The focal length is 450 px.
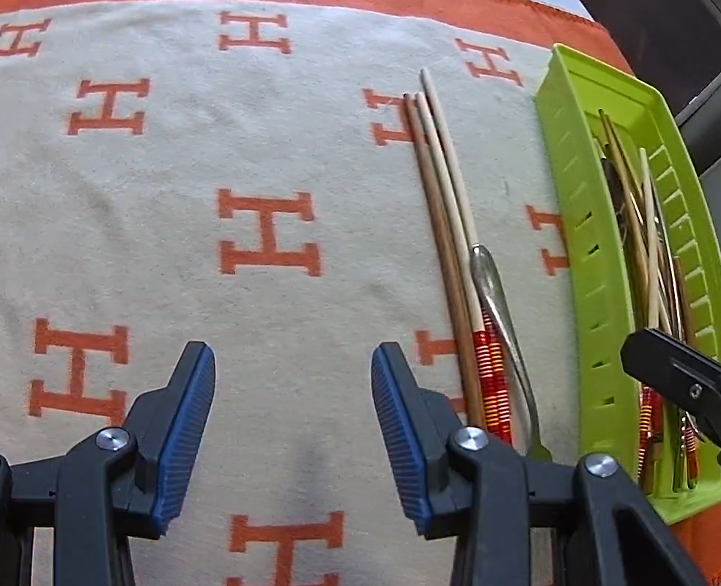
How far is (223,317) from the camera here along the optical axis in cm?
18.9

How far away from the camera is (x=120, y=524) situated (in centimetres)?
6.6

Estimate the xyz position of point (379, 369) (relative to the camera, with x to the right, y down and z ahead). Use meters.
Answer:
(0.005, 0.020, 0.118)

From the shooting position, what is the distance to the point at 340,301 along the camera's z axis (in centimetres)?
20.6

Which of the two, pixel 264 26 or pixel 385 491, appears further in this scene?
pixel 264 26

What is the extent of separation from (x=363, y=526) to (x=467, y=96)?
0.852 ft

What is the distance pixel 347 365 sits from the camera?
7.74 inches

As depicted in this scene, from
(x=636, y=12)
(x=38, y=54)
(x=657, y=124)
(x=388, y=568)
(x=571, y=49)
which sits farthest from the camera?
(x=636, y=12)

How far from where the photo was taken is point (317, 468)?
17.9 centimetres

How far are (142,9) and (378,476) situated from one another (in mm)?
319

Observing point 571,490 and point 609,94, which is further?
point 609,94

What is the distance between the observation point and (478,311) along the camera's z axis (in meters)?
0.217

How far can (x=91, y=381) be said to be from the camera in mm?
164

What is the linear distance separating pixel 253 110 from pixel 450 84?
0.136 metres

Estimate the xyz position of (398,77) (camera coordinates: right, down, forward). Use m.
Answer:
(0.028, -0.137, 0.266)

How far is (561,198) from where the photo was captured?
26.0 centimetres

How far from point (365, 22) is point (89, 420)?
301mm

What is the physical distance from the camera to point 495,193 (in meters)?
0.252

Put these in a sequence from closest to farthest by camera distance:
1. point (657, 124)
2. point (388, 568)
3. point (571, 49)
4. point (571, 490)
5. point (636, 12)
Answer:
point (571, 490)
point (388, 568)
point (571, 49)
point (657, 124)
point (636, 12)

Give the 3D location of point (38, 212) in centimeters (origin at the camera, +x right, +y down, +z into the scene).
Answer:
(-15.8, -3.5, 17.8)

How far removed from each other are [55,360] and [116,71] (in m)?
0.174

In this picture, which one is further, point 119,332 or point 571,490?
point 119,332

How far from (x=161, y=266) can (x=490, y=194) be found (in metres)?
0.182
